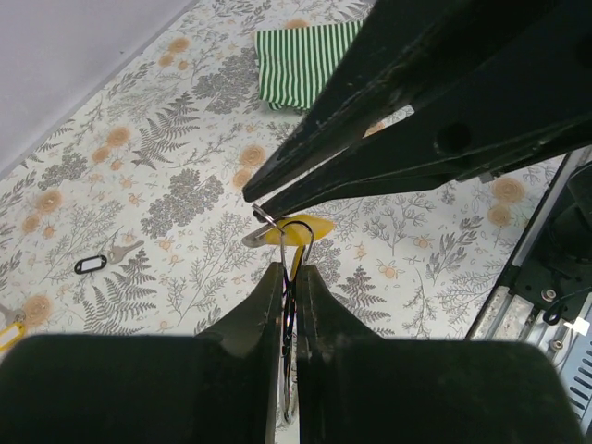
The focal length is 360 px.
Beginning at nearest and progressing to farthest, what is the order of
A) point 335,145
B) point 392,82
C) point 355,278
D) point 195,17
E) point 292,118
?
point 392,82, point 335,145, point 355,278, point 292,118, point 195,17

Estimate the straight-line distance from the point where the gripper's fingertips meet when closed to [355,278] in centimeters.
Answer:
31.2

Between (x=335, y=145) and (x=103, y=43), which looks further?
(x=103, y=43)

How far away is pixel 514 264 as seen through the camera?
1.417 feet

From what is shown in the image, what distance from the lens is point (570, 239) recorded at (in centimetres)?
40.0

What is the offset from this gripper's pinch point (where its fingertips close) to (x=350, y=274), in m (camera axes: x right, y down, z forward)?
(0.069, 0.041, 0.302)

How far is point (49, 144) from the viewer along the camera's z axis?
1.982ft

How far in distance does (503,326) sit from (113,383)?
0.46 metres

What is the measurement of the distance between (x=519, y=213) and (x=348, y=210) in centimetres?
21.8

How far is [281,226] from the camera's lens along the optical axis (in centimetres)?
13.9

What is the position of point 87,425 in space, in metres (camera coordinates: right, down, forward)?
(-0.017, 0.016, 0.029)

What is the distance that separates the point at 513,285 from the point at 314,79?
0.41 m

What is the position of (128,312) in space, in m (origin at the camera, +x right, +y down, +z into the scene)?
(-0.222, 0.111, 0.467)

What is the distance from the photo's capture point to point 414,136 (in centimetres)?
9.4

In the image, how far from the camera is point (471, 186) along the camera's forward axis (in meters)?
0.48

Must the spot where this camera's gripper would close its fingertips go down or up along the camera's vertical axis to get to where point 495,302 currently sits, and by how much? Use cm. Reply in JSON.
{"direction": "down", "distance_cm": 6.9}

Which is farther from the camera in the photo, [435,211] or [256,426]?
[435,211]

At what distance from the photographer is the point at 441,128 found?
0.09 meters

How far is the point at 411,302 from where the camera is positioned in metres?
0.43

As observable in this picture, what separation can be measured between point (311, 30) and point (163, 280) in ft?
1.58

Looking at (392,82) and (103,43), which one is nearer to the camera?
(392,82)

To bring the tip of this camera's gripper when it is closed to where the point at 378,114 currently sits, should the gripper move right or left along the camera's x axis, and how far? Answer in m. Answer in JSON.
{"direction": "right", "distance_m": 0.030}

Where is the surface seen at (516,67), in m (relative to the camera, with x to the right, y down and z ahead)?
(0.044, -0.032, 0.072)

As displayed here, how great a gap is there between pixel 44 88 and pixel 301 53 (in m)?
0.44

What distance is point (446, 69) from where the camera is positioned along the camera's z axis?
10.5 centimetres

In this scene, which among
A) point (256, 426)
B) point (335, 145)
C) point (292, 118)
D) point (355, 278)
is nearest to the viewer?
point (256, 426)

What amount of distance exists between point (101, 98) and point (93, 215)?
23.7 cm
